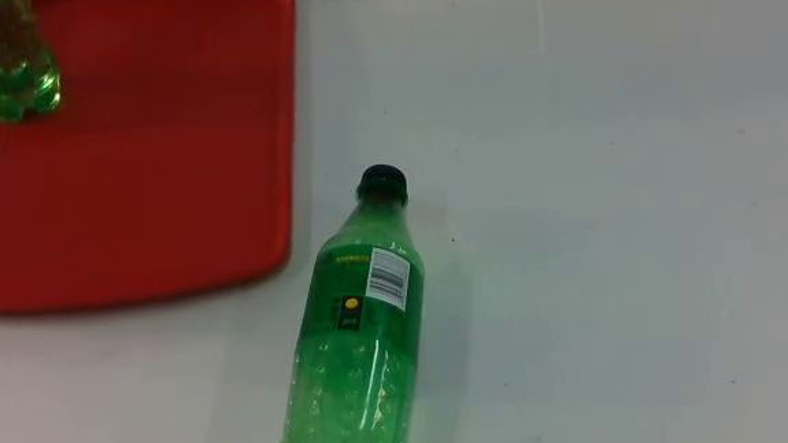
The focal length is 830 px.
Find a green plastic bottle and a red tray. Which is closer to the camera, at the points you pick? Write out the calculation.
Green plastic bottle: pixel (352, 377), depth ≈ 39.3 cm
Red tray: pixel (152, 151), depth ≈ 57.6 cm
Depths: 39.3 < 57.6
Closer: green plastic bottle
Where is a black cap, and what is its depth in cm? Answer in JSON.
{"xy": [381, 183], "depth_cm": 50.4}
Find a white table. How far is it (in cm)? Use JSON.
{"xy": [658, 290], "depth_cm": 50.5}
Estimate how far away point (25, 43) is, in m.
0.56
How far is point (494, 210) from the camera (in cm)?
54.7
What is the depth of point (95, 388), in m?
0.46
